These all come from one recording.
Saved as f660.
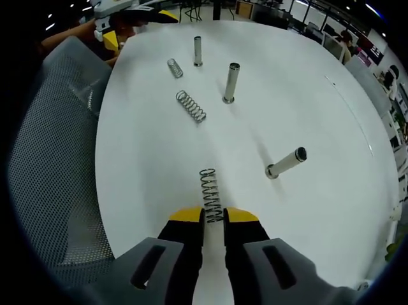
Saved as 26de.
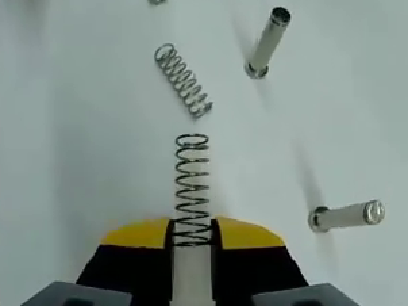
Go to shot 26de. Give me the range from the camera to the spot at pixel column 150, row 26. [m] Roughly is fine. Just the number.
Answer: 0.19
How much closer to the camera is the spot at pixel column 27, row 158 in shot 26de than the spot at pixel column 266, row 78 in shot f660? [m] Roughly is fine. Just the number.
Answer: 0.04
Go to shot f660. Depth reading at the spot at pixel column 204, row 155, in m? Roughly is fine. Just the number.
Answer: 0.14
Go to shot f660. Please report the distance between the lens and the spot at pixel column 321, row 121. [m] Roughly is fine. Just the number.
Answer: 0.17
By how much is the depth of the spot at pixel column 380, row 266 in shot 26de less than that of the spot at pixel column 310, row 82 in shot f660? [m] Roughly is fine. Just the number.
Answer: 0.06
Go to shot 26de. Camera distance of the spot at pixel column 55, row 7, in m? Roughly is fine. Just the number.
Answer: 0.19
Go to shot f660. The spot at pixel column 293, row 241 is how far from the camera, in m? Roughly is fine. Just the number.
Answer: 0.10
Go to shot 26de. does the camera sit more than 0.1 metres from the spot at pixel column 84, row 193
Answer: yes
